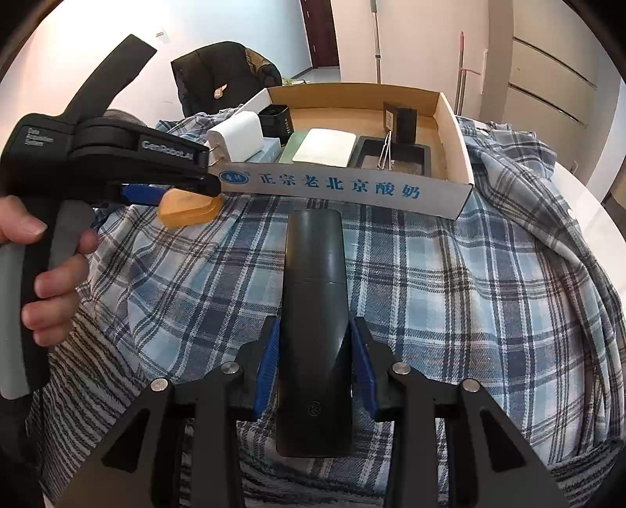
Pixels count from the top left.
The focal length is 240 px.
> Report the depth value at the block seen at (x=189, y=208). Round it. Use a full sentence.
The block seen at (x=189, y=208) is at a depth of 19 cm.
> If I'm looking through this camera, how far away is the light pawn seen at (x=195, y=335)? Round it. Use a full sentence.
There isn't a light pawn in this view.
